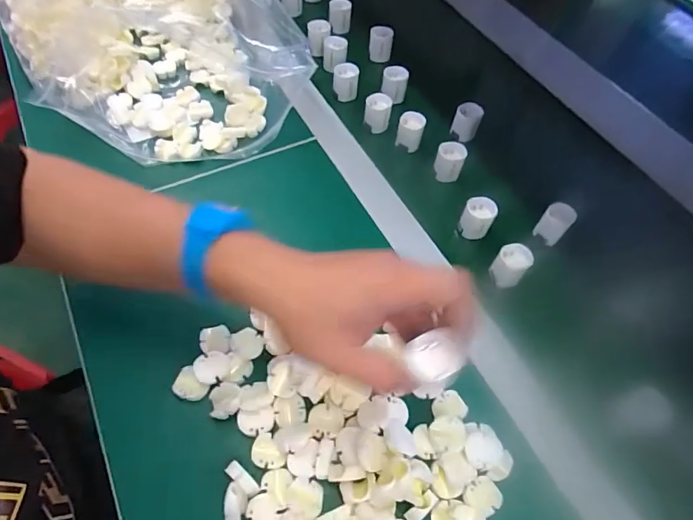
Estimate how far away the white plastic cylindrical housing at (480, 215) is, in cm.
44.6
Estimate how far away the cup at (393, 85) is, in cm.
54.3
